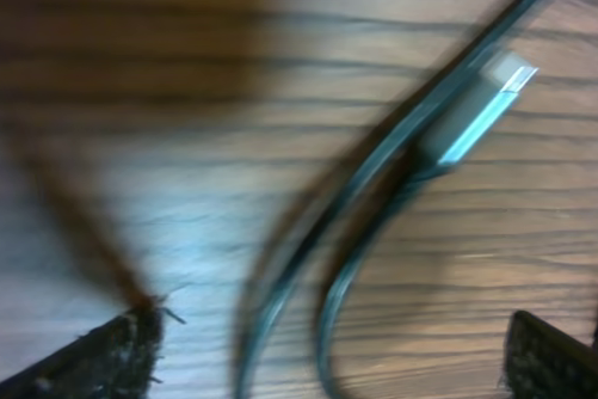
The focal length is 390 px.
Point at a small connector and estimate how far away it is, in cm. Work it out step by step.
Location: (468, 118)
Endpoints: (425, 165), (522, 58)
Size in pixels = sqrt((522 - 425)**2 + (165 - 58)**2) = 144 px
Actual size ~ 3.4 cm
Depth = focal length * actual size / size in pixels = 390 * 3.4 / 144 = 9.2 cm
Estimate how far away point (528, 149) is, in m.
0.108
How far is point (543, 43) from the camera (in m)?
0.093
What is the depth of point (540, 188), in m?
0.116
